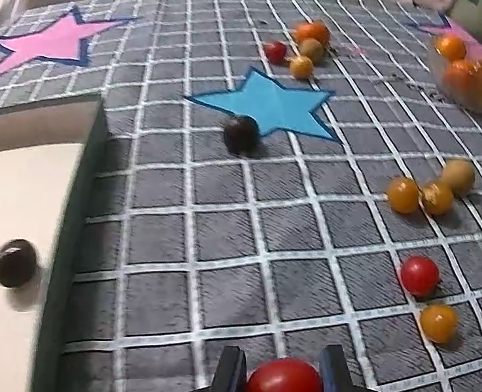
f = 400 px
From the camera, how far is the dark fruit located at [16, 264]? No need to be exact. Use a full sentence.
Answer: In camera coordinates, the dark fruit located at [16, 264] has a depth of 19 centimetres.
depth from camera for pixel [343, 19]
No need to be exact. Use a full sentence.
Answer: The camera sees pixel [343, 19] at a depth of 53 centimetres.
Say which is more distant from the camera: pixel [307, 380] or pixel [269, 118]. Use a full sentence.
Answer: Of pixel [307, 380] and pixel [269, 118], the one farther from the camera is pixel [269, 118].
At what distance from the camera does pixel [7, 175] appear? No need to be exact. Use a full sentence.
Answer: The camera is separated from pixel [7, 175] by 27 centimetres.
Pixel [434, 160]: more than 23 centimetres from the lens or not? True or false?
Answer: True
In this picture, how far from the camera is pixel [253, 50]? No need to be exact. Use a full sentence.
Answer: Pixel [253, 50] is at a depth of 42 centimetres.
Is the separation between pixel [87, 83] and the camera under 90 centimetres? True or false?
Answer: True
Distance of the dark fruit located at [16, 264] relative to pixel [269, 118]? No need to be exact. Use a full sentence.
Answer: The straight-line distance between pixel [269, 118] and the dark fruit located at [16, 264] is 22 centimetres.
